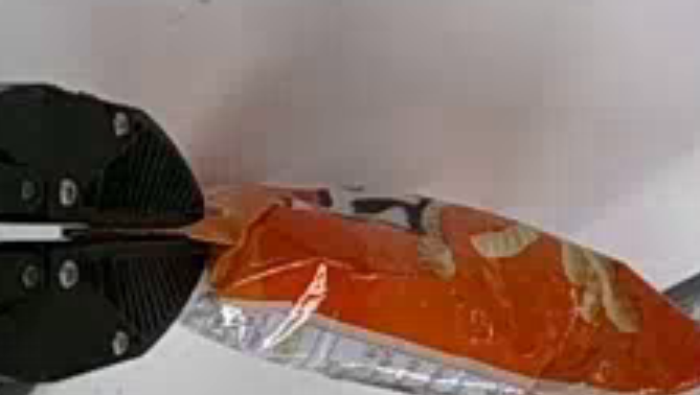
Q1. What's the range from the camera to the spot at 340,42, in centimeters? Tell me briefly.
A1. Relative to the camera, the spot at 340,42 sits at a depth of 28.6 centimeters.

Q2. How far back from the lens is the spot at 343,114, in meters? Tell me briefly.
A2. From the viewpoint of this photo, the spot at 343,114 is 0.313 meters away.

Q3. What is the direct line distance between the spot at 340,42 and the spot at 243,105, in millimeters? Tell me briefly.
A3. Going straight from the spot at 340,42 to the spot at 243,105 covers 50 millimeters.

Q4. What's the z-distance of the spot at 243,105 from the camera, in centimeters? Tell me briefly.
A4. From the viewpoint of this photo, the spot at 243,105 is 29.9 centimeters away.

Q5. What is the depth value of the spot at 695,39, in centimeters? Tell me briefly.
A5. From where the picture was taken, the spot at 695,39 is about 32.3 centimeters away.

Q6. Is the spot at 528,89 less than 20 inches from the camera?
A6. Yes.

